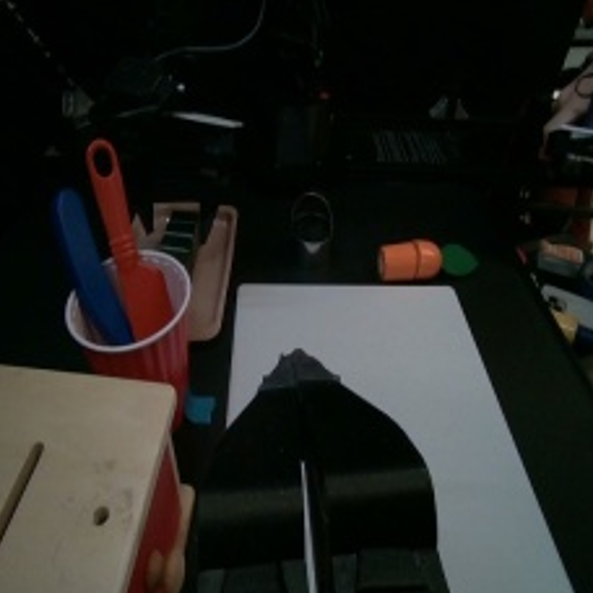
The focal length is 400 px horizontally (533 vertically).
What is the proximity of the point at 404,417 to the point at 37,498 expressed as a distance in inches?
11.86

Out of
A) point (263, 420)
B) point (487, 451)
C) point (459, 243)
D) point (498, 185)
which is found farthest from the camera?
point (498, 185)

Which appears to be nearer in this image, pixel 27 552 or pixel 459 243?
pixel 27 552

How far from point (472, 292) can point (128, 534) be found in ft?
1.420

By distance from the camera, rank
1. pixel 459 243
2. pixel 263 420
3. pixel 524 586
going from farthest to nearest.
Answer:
1. pixel 459 243
2. pixel 524 586
3. pixel 263 420

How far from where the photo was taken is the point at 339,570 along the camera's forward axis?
71mm

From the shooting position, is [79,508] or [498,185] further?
[498,185]

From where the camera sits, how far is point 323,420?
3.88 inches

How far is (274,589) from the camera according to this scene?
0.073 m

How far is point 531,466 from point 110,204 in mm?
400

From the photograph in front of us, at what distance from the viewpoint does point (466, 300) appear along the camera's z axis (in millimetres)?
489

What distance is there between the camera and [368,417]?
9.6 cm

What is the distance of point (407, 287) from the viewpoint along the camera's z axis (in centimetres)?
49.8

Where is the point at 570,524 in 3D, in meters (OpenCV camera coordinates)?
(0.225, 0.140, 0.329)

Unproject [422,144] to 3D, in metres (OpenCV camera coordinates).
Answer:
(0.228, -0.206, 0.737)

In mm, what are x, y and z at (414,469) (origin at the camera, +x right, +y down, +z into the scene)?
(23, 25, 77)

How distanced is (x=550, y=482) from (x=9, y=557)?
400 mm

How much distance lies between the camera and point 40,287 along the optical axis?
0.488 meters

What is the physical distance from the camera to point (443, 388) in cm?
40.8

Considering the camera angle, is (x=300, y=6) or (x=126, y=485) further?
(x=300, y=6)

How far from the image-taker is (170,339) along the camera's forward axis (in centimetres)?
30.7

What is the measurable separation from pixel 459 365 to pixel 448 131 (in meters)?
0.464
